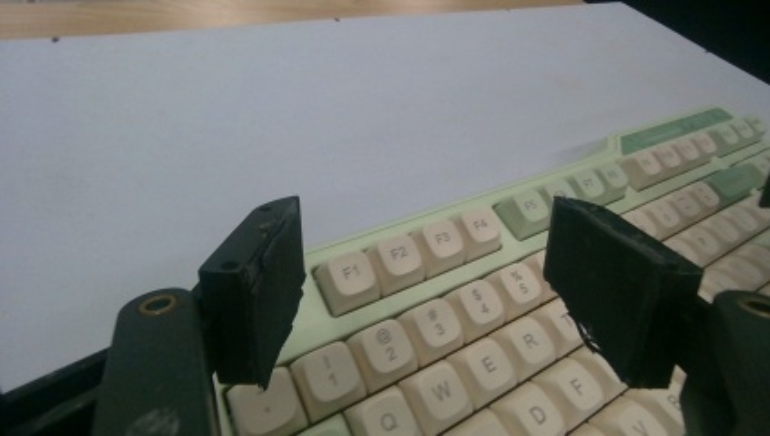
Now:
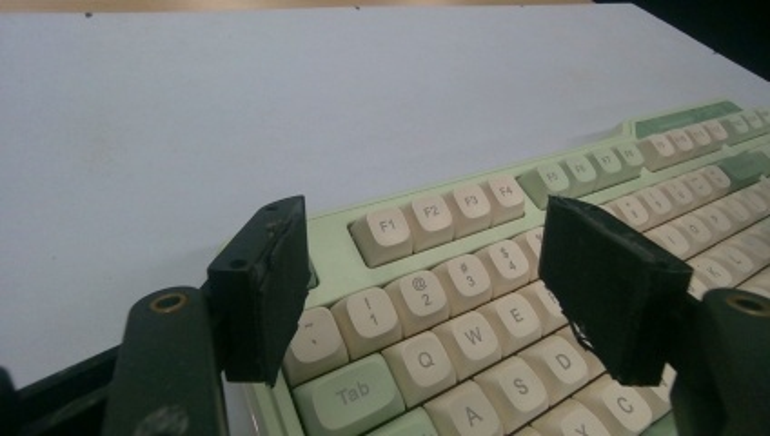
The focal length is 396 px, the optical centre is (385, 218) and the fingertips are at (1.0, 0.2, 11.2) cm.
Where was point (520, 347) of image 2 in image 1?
[493, 398]
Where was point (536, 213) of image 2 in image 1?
[514, 245]
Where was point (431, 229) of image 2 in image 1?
[398, 273]
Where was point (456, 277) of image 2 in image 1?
[424, 325]
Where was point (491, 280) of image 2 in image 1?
[461, 326]
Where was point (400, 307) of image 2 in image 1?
[363, 363]
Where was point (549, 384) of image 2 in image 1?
out of view
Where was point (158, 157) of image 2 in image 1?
[123, 193]
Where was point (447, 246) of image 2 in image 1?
[418, 287]
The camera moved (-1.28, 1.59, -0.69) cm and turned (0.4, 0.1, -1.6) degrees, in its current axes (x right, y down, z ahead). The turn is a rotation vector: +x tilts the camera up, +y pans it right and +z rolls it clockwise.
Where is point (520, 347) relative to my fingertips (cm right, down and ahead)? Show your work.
Same point in image 1: (493, 398)
Lens distortion: small
Corrected for the turn = (493, 398) rotated by (-0.4, -0.1, 1.6) degrees = (487, 404)
Disparity in y = 404 - 347 = 57 px
Pixels from centre = 404 - 218 = 186 px
Depth = (focal length · move down - pixels from centre · move ahead) / disparity = (396 · 1.59 - 186 · (-0.69)) / 57 = (629.64 - (-128.34)) / 57 = 757.98 / 57 = 13.3 cm
Right of the camera = (x - centre x) · depth / focal length = (520 - 385) · 13.3 / 396 = 4.5 cm
Down from the camera = (y - centre y) · depth / focal length = (347 - 218) · 13.3 / 396 = 4.3 cm
From the fingertips = (right, down, depth) - fingertips = (4.5, 4.3, 13.3) - (1.0, 0.2, 11.2) = (3.5, 4.1, 2.1) cm
Would the fingertips close on that exact spot? no
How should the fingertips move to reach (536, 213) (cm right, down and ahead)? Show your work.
Same point in image 1: (514, 245)
Lens distortion: small
Corrected for the turn = (514, 245) rotated by (-0.4, -0.1, 1.6) degrees = (512, 251)
Disparity in y = 251 - 213 = 38 px
Pixels from centre = 251 - 218 = 33 px
Depth = (focal length · move down - pixels from centre · move ahead) / disparity = (396 · 1.59 - 33 · (-0.69)) / 38 = (629.64 - (-22.77)) / 38 = 652.41 / 38 = 17.2 cm
Right of the camera = (x - centre x) · depth / focal length = (536 - 385) · 17.2 / 396 = 6.6 cm
Down from the camera = (y - centre y) · depth / focal length = (213 - 218) · 17.2 / 396 = -0.2 cm
From the fingertips = (right, down, depth) - fingertips = (6.6, -0.2, 17.2) - (1.0, 0.2, 11.2) = (5.6, -0.4, 6.0) cm
Would the fingertips close on that exact spot? no
